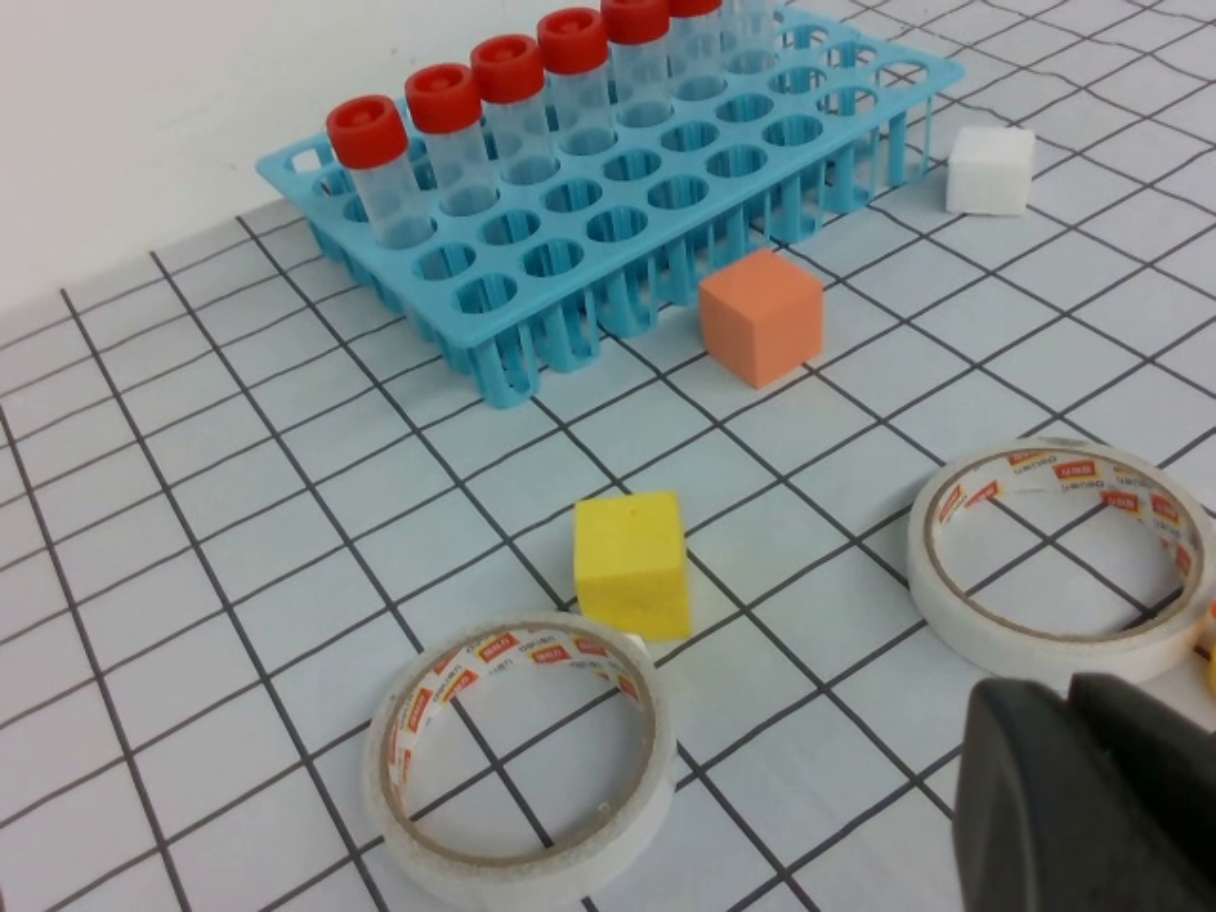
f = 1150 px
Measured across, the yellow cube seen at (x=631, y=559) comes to 3.6 cm.
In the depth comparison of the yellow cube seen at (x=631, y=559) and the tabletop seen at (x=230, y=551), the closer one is the yellow cube.
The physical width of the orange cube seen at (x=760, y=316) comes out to 5.4 cm.
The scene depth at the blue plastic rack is 47.5 cm.
